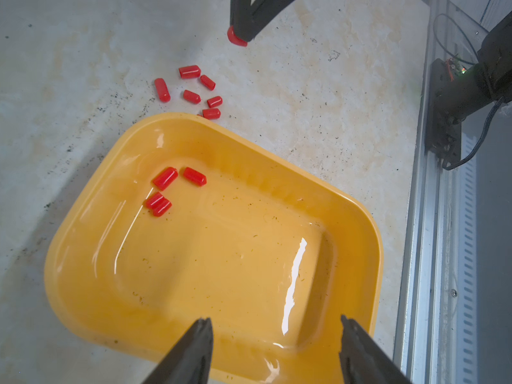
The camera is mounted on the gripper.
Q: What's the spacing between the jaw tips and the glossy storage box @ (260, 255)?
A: 13.3 centimetres.
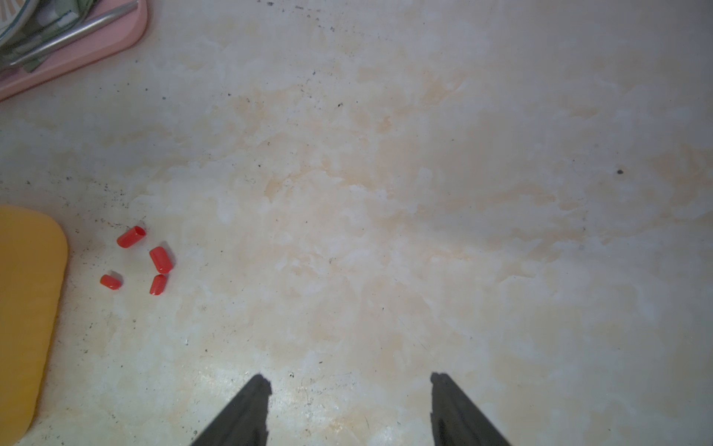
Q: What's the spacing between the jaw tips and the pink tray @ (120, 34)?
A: 37.9 centimetres.
